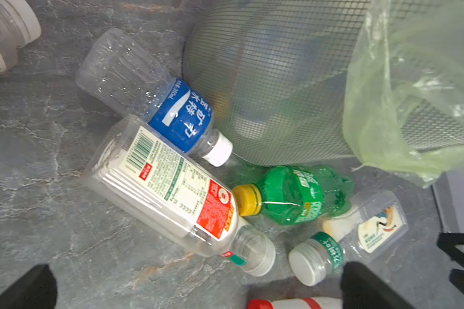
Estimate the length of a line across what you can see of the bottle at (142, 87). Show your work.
Real span ~ 16.3 cm
Edges: (90, 51), (232, 148)
Span in the image = sqrt((232 - 90)**2 + (148 - 51)**2) = 172 px
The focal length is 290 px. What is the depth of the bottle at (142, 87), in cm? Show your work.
Depth = focal length * real span / span in the image = 290 * 16.3 / 172 = 27.5 cm
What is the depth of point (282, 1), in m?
0.204
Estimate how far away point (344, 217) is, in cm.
34.8
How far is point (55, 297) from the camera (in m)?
0.101
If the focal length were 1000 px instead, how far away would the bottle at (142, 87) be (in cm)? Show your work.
Depth = focal length * real span / span in the image = 1000 * 16.3 / 172 = 94.8 cm
